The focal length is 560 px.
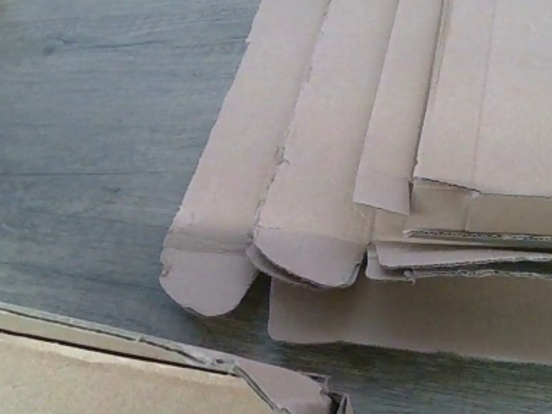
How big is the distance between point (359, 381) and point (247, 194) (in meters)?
0.126

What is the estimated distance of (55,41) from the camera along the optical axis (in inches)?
18.94

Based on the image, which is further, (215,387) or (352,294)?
(352,294)

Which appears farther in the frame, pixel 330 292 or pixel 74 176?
pixel 74 176

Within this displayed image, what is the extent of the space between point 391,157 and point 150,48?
236mm

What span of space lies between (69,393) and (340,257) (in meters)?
0.162

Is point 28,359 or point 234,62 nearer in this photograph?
point 28,359

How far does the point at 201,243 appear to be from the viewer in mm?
300

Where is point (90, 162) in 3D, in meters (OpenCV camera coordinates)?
(-0.120, -0.028, 0.371)

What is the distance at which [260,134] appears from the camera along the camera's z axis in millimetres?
345

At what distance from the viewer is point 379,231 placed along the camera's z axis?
0.901 ft

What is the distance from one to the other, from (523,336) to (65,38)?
0.424 meters

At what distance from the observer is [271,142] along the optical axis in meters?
0.339

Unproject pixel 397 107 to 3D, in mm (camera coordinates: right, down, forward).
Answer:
(67, -54, 314)

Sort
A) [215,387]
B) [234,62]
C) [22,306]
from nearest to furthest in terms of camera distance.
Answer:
[215,387] < [22,306] < [234,62]

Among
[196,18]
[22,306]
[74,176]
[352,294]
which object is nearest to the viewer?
[352,294]

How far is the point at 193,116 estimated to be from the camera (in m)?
0.377

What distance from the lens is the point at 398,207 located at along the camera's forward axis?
0.847ft

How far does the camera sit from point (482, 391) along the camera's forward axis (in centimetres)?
22.2

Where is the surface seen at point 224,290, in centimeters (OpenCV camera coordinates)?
(-2.4, 3.9, 26.3)

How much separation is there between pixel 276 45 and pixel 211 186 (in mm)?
130

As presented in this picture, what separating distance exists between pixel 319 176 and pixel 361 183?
0.037 meters

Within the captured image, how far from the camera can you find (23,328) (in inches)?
4.59
